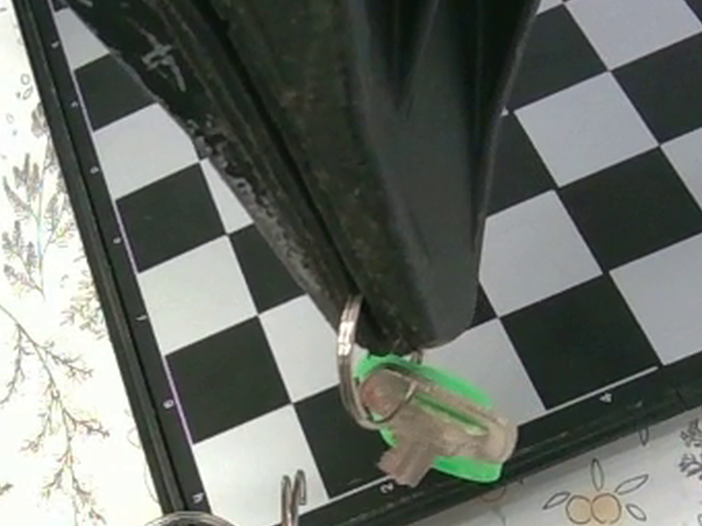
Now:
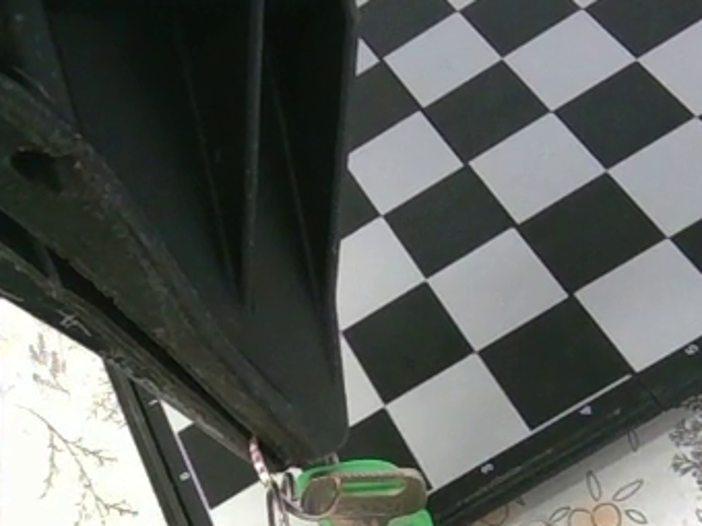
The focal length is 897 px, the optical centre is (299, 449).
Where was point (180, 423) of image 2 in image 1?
[169, 346]
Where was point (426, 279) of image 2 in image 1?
hidden
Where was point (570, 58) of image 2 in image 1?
[636, 16]
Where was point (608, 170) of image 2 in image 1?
[661, 144]
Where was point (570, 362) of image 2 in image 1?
[597, 343]
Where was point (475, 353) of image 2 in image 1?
[498, 319]
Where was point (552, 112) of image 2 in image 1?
[609, 71]
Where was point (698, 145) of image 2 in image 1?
out of view
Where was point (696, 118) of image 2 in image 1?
out of view
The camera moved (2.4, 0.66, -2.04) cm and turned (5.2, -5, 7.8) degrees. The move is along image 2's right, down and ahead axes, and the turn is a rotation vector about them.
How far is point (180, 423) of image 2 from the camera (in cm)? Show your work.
In image 1: (169, 346)
Lens distortion: small
With the camera's turn undone = (169, 346) rotated by (-5.2, 5, -7.8) degrees = (241, 441)
Parallax in x = 241 − 180 = 61 px
Pixels from centre = 241 − 299 = -58 px
Depth = (focal length × move right − pixels from centre × move ahead) ÷ parallax = (897 × 2.4 − (-58) × (-2.04)) ÷ 61 = (2152.8 − 118.32) ÷ 61 = 2034.48 ÷ 61 = 33.4 cm
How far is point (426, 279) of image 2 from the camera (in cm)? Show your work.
In image 1: hidden, so can't triangulate
Estimated depth ≈ 32.0 cm
